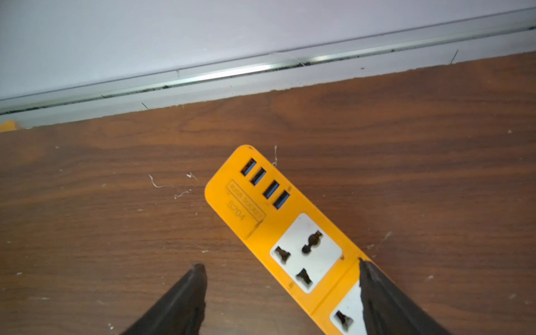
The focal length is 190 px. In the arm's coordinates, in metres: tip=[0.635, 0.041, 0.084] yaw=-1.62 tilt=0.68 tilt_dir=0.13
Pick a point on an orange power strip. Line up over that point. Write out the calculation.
Orange power strip: pixel (278, 219)
Going straight down, the gripper lands at: (283, 265)
Error right in the image ≈ -0.003 m
Error up in the image ≈ 0.025 m
Image right, in the arm's axes = (cos(yaw), sin(yaw)) = (cos(-1.62), sin(-1.62)) = (-0.049, -0.999)
Image up, in the arm's axes = (-sin(yaw), cos(yaw)) = (0.999, -0.049)
Move = error right × image right + error up × image up = -0.003 × (-0.049, -0.999) + 0.025 × (0.999, -0.049) = (0.025, 0.002) m
Target = tip + move = (0.635, 0.041) + (0.025, 0.002) = (0.660, 0.043) m
Length of the move = √(0.025² + 0.002²) = 0.025 m
Lined up to begin with (within 0.02 m)? 0.025 ≥ 0.02, so no
